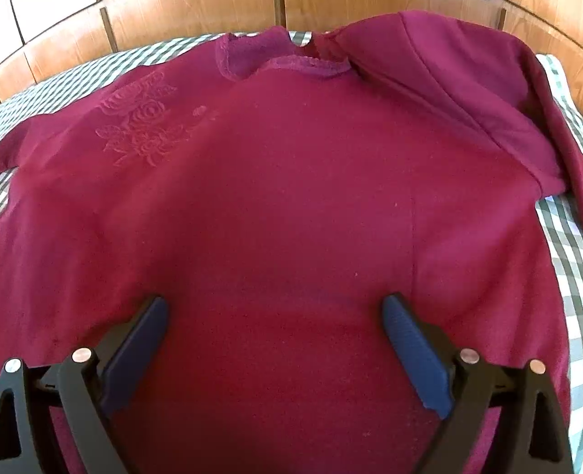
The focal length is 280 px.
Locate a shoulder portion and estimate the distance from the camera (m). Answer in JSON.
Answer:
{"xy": [456, 83], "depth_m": 0.150}

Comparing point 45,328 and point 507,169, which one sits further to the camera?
point 507,169

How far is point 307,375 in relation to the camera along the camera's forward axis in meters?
0.092

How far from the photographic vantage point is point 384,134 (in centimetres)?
16.3

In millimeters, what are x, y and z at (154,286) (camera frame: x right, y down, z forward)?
(-59, 22, 110)

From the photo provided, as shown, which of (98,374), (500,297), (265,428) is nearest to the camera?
(98,374)

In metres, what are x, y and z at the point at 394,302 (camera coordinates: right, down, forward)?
(0.038, 0.024, 0.098)

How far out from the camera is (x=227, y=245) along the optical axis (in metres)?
0.120

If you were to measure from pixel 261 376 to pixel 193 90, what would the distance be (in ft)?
0.699

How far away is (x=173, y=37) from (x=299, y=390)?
636 millimetres

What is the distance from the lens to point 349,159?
0.488 feet

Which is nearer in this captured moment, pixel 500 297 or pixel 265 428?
pixel 265 428

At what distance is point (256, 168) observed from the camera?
142 mm

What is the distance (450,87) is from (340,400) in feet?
0.641

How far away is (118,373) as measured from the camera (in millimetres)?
63

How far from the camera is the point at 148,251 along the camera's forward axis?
0.388 ft

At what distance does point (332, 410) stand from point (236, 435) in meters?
0.034

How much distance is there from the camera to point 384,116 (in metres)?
0.173

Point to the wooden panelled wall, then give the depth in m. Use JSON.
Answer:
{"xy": [192, 5], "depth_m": 0.383}
